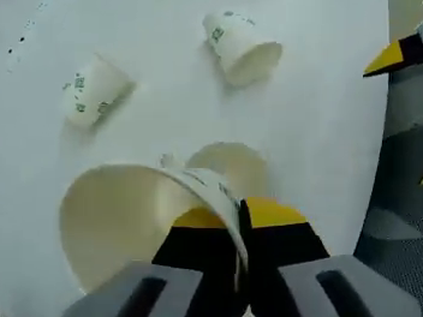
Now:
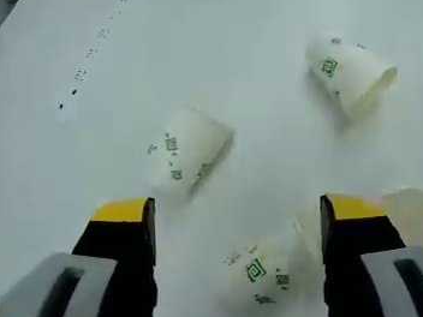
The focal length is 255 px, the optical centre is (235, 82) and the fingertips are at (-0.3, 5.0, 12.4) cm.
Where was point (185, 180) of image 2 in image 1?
[87, 113]
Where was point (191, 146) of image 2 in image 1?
[95, 86]
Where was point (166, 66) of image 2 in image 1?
[97, 22]
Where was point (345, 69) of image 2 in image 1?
[228, 37]
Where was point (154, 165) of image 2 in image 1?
[65, 98]
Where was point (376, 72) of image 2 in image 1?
[253, 43]
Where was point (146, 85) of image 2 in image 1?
[78, 37]
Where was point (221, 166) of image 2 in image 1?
[121, 108]
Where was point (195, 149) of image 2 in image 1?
[98, 89]
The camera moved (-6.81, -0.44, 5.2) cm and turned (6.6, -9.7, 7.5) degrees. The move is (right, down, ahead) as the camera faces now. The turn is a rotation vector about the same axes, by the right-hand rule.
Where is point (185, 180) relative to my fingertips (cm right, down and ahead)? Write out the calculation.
Same point in image 1: (87, 113)
Lens distortion: too large to triangulate
Depth by eye ≈ 21.9 cm
Right of the camera ≈ -4.5 cm
Down from the camera ≈ 9.0 cm
Offset = (right, down, depth) − fingertips = (-4.5, 9.0, 21.9) − (-0.3, 5.0, 12.4) = (-4.2, 4.0, 9.5) cm
Between the fingers? no
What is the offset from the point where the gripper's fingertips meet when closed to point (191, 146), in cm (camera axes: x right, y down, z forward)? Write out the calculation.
Same point in image 1: (95, 86)
Lens distortion: too large to triangulate
Depth by eye ≈ 21.8 cm
Right of the camera ≈ -3.9 cm
Down from the camera ≈ 5.6 cm
Offset = (right, down, depth) − fingertips = (-3.9, 5.6, 21.8) − (-0.3, 5.0, 12.4) = (-3.6, 0.6, 9.4) cm
Between the fingers? no
